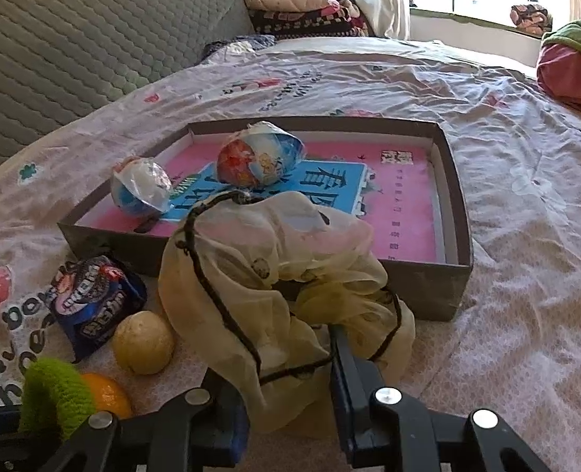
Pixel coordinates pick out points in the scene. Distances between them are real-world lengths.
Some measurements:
The straight-line distance between pixel (x=58, y=331) and pixel (x=400, y=69) is 71.0 cm.
The straight-line distance between pixel (x=117, y=411) and pixel (x=182, y=124) is 42.7 cm.
The straight-line distance between pixel (x=150, y=275) and pixel (x=304, y=126) is 23.7 cm.
The camera is separated from pixel (x=58, y=331) by 16.8 cm.
Checking pixel (x=400, y=69) against pixel (x=182, y=124), the one with less depth is pixel (x=182, y=124).
